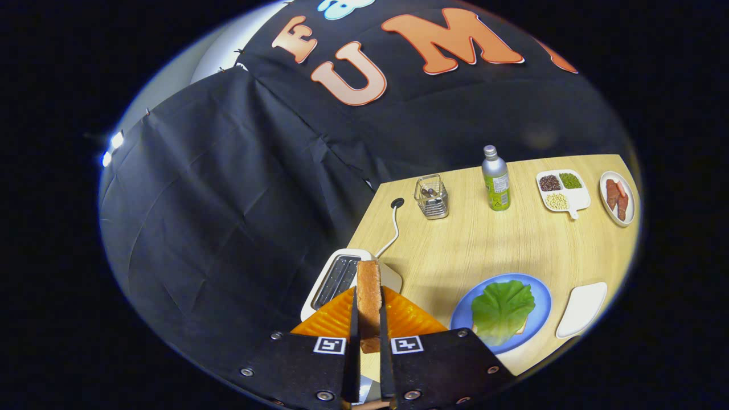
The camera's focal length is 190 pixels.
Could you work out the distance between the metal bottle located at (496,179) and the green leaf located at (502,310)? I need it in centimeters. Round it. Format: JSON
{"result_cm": 31}
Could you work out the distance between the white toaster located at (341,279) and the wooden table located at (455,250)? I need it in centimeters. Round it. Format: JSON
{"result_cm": 28}
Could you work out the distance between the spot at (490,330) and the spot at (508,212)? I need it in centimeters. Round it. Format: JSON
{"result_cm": 34}
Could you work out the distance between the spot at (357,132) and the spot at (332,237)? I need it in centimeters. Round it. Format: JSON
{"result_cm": 66}
